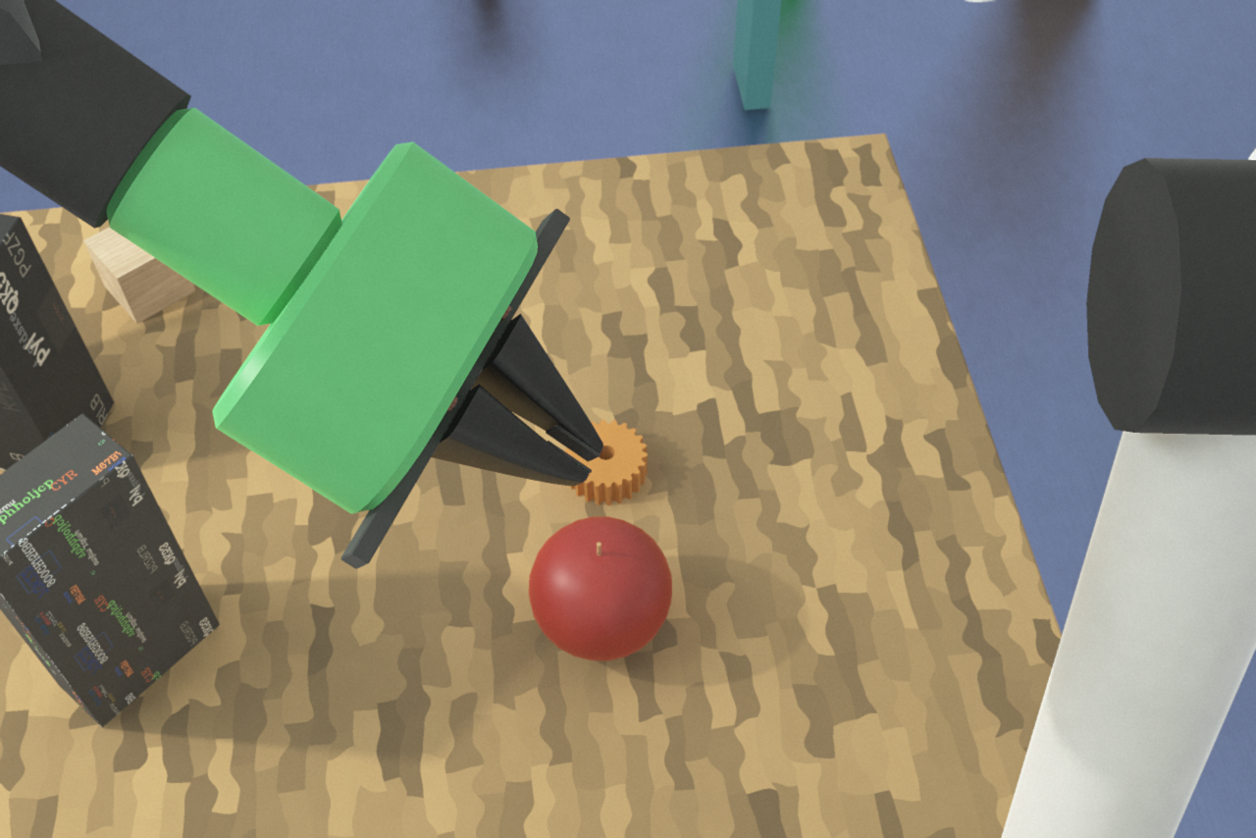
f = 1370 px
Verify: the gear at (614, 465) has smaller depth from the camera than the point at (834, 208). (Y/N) Y
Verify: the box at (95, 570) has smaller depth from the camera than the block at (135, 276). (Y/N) Y
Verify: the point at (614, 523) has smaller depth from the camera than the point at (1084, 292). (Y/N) Y
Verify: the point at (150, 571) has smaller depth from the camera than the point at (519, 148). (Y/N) Y
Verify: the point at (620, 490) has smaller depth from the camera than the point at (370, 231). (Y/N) N
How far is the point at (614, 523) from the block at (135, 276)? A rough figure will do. Best guess: 391 millimetres.
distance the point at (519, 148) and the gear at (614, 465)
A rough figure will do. I get 1437 millimetres.
